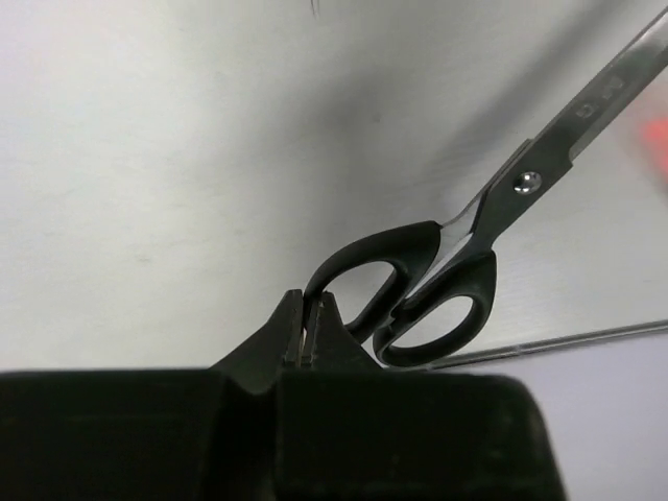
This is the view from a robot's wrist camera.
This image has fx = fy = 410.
From the viewpoint of this photo, the spot at pixel [153, 198] is 0.19 meters away.
Along the optical axis, the spot at pixel [372, 283] is offset behind the spot at pixel [645, 63] by 0.13 meters.
The distance from the camera to the spot at pixel [241, 187] is 0.18 meters.
